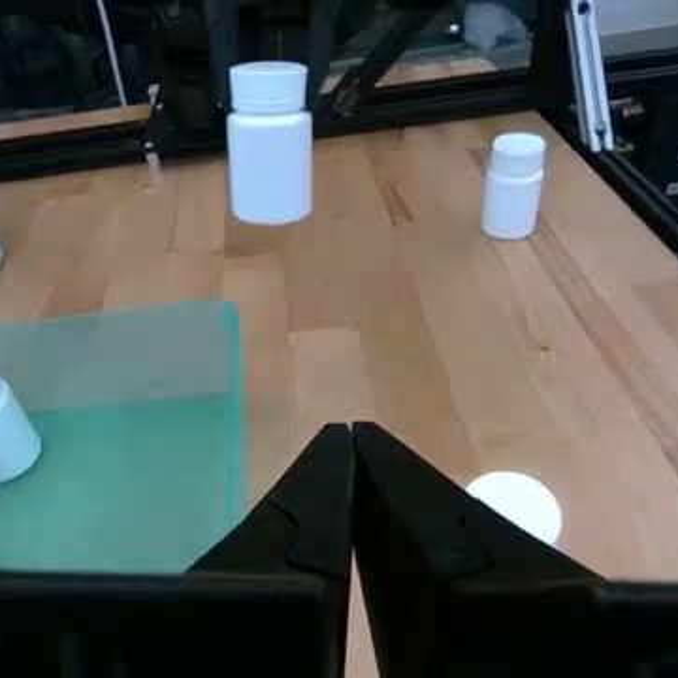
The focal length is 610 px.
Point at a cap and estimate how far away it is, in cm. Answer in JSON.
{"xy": [266, 81], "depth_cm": 26.8}
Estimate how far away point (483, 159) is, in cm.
57.0
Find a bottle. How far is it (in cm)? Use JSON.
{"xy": [266, 121], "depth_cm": 27.2}
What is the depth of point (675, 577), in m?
0.268
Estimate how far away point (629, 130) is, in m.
0.648
